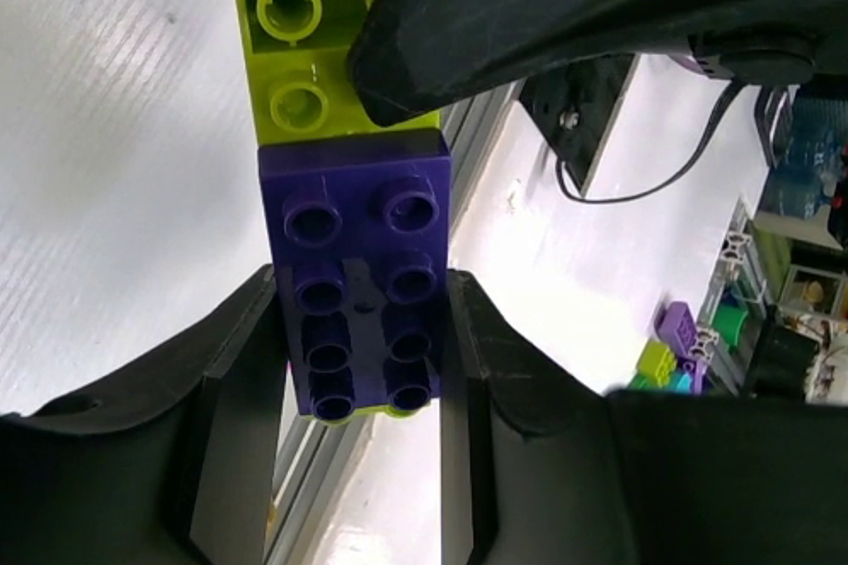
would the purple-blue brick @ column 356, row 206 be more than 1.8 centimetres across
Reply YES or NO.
YES
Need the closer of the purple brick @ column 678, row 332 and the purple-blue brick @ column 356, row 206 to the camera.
the purple-blue brick
